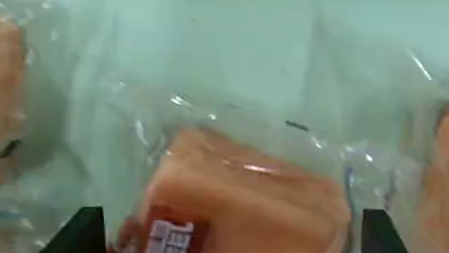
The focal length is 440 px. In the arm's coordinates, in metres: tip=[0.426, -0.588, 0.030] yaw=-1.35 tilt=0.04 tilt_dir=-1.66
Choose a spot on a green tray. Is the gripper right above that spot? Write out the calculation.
Green tray: at (197, 20)
Where the gripper would land: (236, 214)
Error right in the image: about -0.015 m
Error up in the image: about 0.068 m
Image right, in the arm's axes = (cos(yaw), sin(yaw)) = (cos(-1.35), sin(-1.35)) = (0.219, -0.976)
Image up, in the arm's axes = (-sin(yaw), cos(yaw)) = (0.976, 0.219)
Move = error right * image right + error up * image up = -0.015 * (0.219, -0.976) + 0.068 * (0.976, 0.219) = (0.063, 0.030) m
Goal = tip + move = (0.426, -0.588) + (0.063, 0.030) = (0.489, -0.558) m
Distance to move = sqrt(0.063^2 + 0.030^2) = 0.070 m
Lined up (within 0.02 m)? 0.070 >= 0.02, so no
